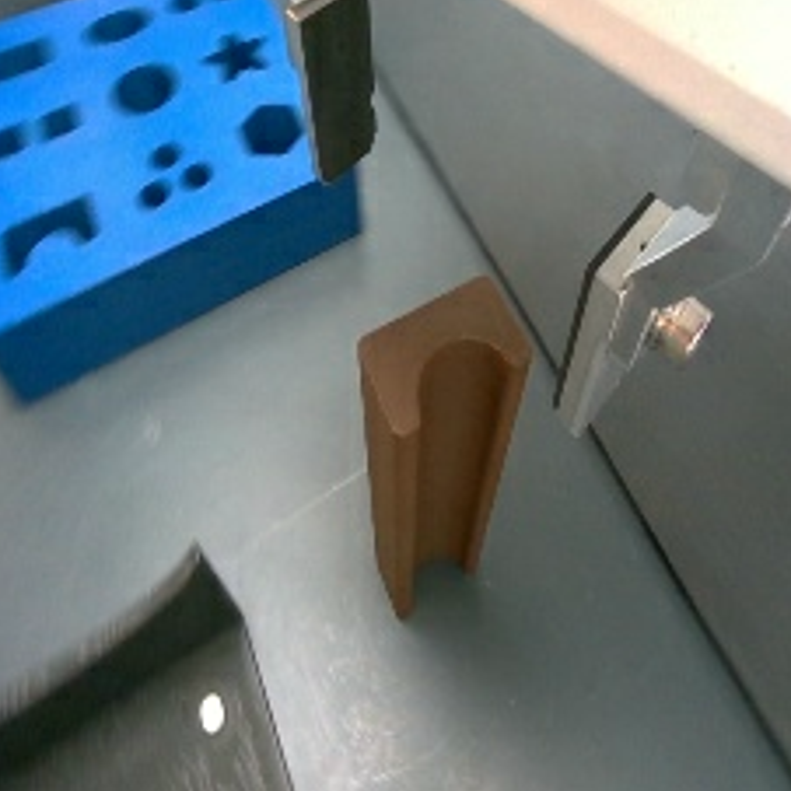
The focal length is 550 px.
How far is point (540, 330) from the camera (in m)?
0.345
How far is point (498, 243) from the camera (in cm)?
37.1
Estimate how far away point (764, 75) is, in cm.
6.5
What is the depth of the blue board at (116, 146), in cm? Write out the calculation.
Actual size ~ 23.2 cm
Edges: (53, 5), (194, 318)
Apparent size = sqrt((194 - 53)**2 + (318 - 5)**2) = 343 px
Distance from the camera = focal length * actual size / apparent size = 550 * 23.2 / 343 = 37.2 cm
